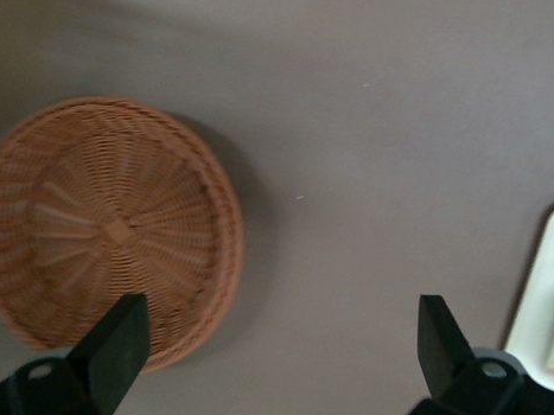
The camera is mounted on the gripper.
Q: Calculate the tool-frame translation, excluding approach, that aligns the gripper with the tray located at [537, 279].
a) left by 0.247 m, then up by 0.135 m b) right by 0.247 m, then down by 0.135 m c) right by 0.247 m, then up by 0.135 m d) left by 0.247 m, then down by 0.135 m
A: b
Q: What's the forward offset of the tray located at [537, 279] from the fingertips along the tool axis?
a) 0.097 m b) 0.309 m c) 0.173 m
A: b
